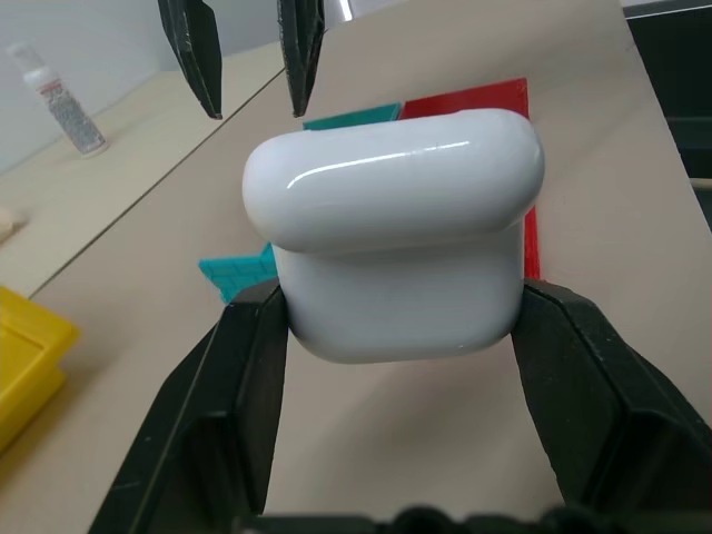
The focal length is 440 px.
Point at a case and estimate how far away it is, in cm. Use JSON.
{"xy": [396, 227], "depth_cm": 7.2}
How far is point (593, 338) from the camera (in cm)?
6.8
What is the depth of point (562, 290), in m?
0.084
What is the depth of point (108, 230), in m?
0.335
